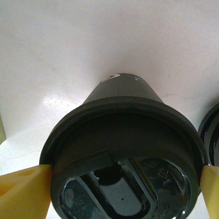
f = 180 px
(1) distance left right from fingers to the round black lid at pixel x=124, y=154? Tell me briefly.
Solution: 0.2 cm to the left, approximately.
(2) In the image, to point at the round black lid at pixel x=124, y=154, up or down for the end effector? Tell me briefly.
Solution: In the picture, up.
